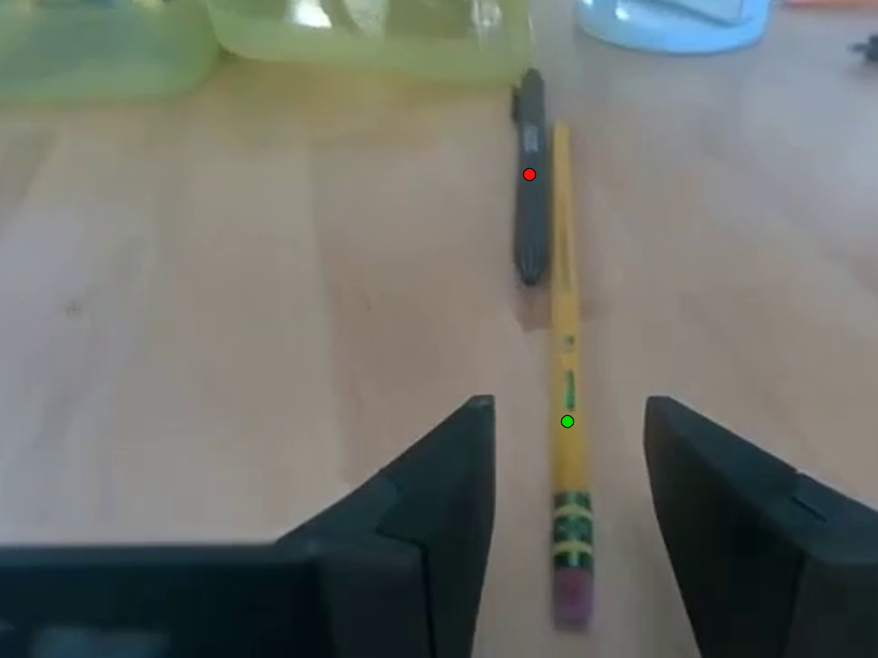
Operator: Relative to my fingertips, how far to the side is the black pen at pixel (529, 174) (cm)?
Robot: Left: 0.9 cm.
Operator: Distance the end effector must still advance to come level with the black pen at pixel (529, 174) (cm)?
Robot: 11.2 cm.
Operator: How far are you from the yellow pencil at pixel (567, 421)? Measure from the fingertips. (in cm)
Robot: 2.1 cm.
